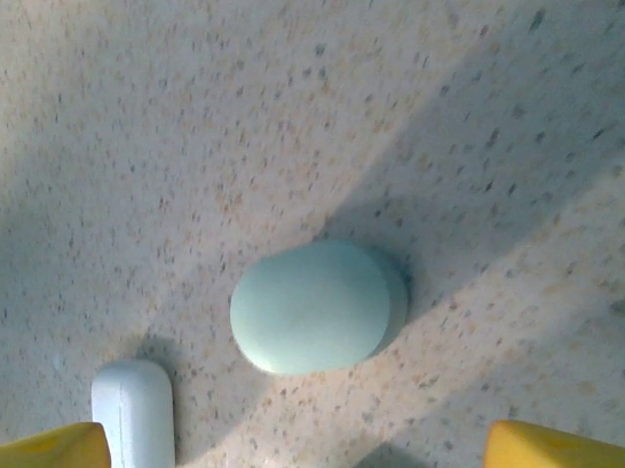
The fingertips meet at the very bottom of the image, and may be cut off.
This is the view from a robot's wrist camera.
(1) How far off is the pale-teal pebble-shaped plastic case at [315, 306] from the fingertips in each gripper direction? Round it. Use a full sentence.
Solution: The arm brings its fingertips to the pale-teal pebble-shaped plastic case at [315, 306] by translating the gripper 1 centimeter right, 0 centimeters up and 5 centimeters forward.
